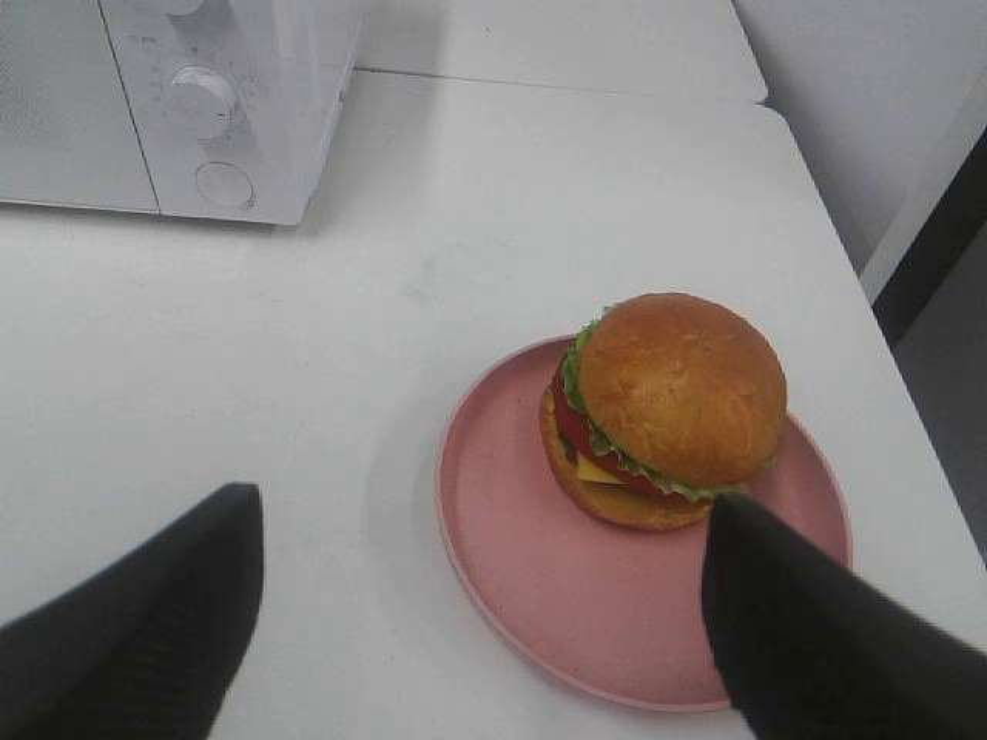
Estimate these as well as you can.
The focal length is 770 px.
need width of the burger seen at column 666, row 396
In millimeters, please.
Around 114 millimeters, I'd say.

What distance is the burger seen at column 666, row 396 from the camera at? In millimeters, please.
Roughly 327 millimeters from the viewpoint.

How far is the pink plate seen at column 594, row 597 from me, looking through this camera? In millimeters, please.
Close to 349 millimeters.

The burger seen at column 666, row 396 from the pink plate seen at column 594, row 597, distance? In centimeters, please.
I get 9.9 centimeters.

